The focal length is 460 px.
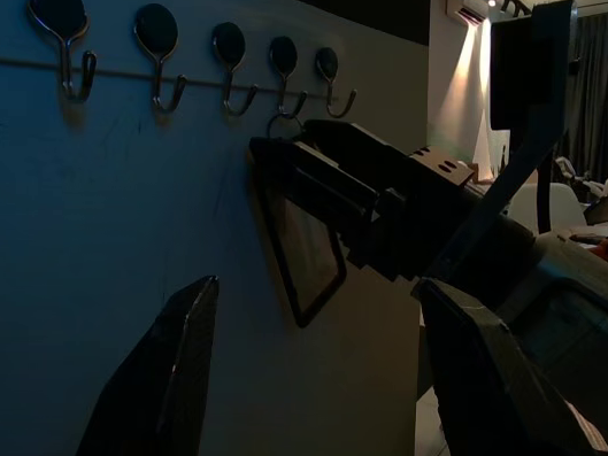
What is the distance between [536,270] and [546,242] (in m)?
0.02

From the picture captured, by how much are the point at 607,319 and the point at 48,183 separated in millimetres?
216

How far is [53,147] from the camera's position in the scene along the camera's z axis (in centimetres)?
16.3

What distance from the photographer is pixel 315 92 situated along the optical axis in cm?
29.1

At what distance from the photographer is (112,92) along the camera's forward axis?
18.1 cm

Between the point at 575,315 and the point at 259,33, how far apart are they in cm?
20.2

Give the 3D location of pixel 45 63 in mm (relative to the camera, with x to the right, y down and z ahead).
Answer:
(-92, -58, 160)

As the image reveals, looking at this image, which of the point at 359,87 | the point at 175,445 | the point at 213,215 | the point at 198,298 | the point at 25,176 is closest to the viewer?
the point at 175,445

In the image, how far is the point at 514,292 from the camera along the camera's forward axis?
196mm

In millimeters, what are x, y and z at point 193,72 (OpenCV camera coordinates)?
(-51, -72, 214)

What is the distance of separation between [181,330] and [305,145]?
16.0 cm

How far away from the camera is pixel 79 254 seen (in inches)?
6.82

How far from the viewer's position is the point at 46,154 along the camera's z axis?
161 mm

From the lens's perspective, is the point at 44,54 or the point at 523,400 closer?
the point at 523,400

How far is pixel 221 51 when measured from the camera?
22.4cm

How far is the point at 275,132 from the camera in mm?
261

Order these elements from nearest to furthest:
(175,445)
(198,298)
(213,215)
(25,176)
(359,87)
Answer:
(175,445)
(198,298)
(25,176)
(213,215)
(359,87)

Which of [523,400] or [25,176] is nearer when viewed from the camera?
[523,400]

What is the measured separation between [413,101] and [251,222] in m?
0.23

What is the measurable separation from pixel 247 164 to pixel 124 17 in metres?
0.09

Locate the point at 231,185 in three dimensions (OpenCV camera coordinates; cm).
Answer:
(-3.7, -2.2, 23.6)

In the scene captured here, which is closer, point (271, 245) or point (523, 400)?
point (523, 400)

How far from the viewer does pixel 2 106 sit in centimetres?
14.9
